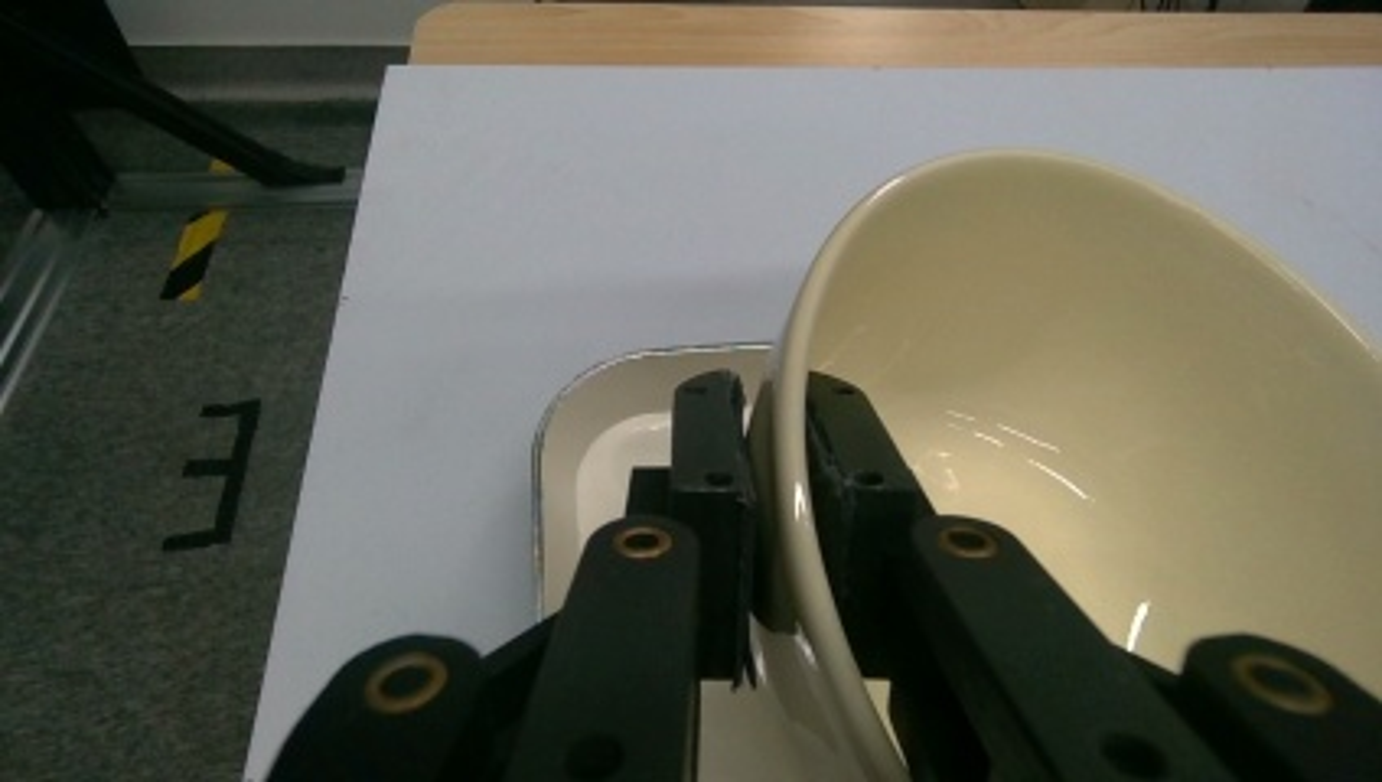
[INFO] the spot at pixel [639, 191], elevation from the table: 0.0 cm.
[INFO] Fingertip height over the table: 6.4 cm.
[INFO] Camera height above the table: 15.9 cm.
